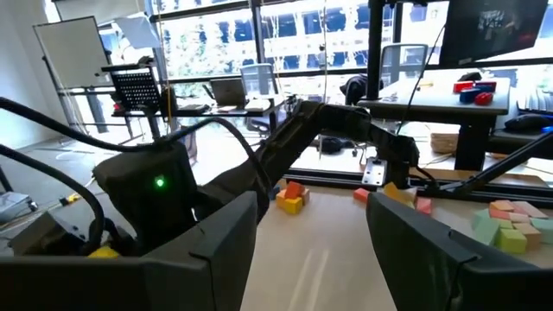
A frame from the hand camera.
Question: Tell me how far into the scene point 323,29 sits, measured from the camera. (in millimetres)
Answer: 3255 mm.

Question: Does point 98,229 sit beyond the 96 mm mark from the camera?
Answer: Yep

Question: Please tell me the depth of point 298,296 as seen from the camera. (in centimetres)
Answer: That's 44.1 cm.

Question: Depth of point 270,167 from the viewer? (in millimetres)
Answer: Roughly 353 mm.

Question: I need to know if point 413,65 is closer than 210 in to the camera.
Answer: Yep

